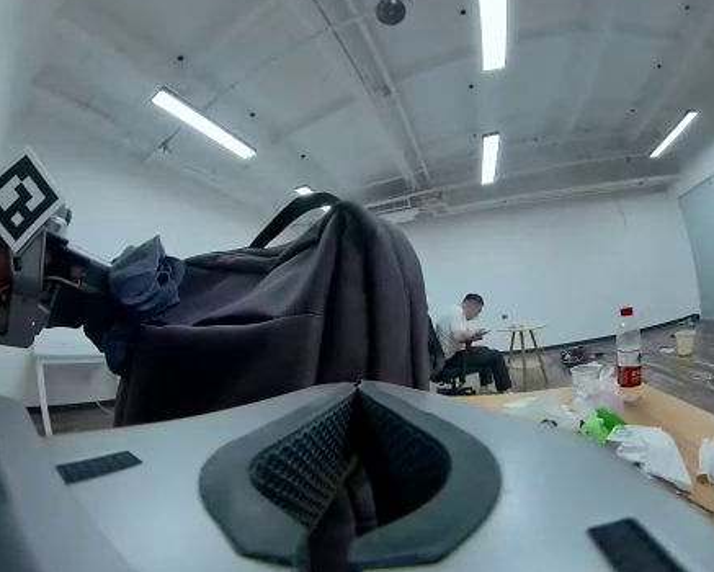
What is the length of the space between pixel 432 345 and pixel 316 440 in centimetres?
241.4

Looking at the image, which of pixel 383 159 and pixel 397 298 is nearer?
pixel 397 298

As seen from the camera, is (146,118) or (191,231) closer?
(146,118)

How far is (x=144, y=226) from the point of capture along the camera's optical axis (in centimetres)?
255.1

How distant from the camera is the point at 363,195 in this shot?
4672 millimetres

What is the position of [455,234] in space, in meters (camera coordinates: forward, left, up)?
(4.391, -1.842, 0.946)

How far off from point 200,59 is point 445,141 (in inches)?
138.85

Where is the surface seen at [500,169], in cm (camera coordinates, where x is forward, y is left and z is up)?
(372.7, -256.3, 202.7)

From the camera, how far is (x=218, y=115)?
236.1 centimetres

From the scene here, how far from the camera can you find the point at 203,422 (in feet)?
0.229

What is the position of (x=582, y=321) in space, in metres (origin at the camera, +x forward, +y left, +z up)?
(3.329, -3.780, -0.677)

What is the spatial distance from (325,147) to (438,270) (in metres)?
2.901

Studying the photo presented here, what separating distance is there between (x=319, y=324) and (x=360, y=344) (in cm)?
2.3

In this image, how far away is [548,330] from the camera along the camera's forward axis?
141.32 inches

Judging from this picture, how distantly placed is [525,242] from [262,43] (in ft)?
15.545

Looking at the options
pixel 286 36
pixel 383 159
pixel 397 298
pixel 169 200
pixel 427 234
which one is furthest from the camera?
pixel 427 234

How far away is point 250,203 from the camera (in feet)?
13.372

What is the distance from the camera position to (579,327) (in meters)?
3.348

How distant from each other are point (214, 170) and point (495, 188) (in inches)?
186.58

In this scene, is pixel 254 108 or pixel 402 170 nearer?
pixel 254 108

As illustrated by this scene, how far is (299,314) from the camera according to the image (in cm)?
12.5

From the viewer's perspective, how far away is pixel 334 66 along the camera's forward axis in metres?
1.905

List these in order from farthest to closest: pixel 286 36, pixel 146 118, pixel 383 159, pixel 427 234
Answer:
pixel 427 234, pixel 383 159, pixel 146 118, pixel 286 36
